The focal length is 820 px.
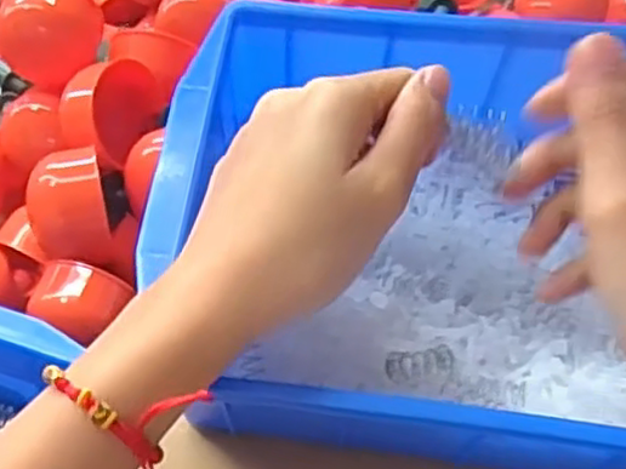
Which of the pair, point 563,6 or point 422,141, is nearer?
point 422,141

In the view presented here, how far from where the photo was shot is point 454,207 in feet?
1.259

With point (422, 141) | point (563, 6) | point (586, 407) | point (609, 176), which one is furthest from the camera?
point (563, 6)

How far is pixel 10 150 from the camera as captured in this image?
1.620 ft

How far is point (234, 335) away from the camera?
253mm

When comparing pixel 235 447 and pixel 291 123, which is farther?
pixel 235 447

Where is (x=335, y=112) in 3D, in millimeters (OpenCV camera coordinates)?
(6, -39, 272)

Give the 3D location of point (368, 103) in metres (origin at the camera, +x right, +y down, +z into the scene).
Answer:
(0.017, -0.043, 0.282)

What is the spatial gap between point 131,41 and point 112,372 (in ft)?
1.011

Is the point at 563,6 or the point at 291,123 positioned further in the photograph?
the point at 563,6

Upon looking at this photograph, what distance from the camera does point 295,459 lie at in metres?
0.340

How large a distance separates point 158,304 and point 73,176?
0.169 m

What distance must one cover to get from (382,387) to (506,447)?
4.9 centimetres

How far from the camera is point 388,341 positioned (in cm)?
33.3

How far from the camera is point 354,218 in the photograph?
10.45 inches

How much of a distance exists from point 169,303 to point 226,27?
147 mm

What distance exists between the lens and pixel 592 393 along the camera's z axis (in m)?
0.320

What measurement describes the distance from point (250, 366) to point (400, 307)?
0.223ft

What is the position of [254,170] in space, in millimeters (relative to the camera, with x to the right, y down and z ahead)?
(-20, -21, 275)

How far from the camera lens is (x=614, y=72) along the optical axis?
265mm

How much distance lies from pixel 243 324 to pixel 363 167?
2.46 inches

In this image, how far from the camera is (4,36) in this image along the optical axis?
0.470m

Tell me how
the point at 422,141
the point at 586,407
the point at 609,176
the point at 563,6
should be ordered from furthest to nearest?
the point at 563,6 > the point at 586,407 > the point at 422,141 > the point at 609,176
